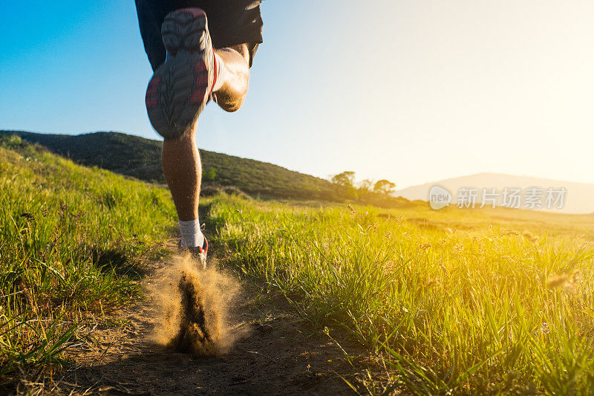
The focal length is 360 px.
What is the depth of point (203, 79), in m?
0.782
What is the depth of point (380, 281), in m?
0.919
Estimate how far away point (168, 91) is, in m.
0.756
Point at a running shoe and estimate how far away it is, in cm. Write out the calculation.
Location: (182, 73)
Edges: (170, 137), (194, 8)
Size in pixels = sqrt((194 - 170)^2 + (137 - 8)^2) = 131 px
Real size ≈ 28.0 cm
Distance from the camera = focal length * real size / size in pixels = 360 * 28.0 / 131 = 76.9 cm
